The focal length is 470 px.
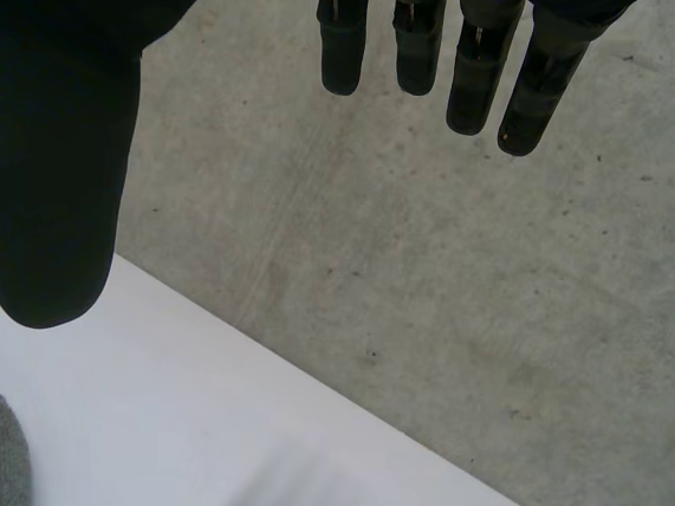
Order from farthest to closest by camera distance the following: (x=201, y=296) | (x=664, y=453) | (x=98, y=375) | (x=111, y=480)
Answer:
(x=201, y=296) > (x=664, y=453) > (x=98, y=375) > (x=111, y=480)

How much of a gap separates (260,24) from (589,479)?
0.778m

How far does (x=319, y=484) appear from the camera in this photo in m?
0.471

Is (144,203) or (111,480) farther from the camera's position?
(144,203)

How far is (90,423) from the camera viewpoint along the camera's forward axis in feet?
1.310

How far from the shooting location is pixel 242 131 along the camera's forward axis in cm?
71.1

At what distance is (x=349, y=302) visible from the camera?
26.72 inches

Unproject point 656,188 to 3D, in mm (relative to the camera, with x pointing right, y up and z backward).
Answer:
(385, 78, -568)

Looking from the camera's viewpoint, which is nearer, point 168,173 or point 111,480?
point 111,480

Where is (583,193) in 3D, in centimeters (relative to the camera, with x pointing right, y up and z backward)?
(30.8, 7.5, -59.0)

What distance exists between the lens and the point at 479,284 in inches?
24.75

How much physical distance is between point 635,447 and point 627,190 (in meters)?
0.321

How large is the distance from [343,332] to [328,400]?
0.099m

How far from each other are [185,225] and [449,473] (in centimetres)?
53.5

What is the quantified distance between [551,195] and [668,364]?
249 mm

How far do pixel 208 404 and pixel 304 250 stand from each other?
0.272 meters

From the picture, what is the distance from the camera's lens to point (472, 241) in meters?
0.629

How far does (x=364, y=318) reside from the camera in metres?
0.673

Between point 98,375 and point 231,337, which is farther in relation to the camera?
point 231,337

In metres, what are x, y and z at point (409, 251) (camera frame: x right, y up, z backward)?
(0.100, 0.002, -0.652)

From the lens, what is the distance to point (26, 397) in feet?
1.283

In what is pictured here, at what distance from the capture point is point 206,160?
2.394ft

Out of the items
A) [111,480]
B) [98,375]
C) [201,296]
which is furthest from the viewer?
[201,296]
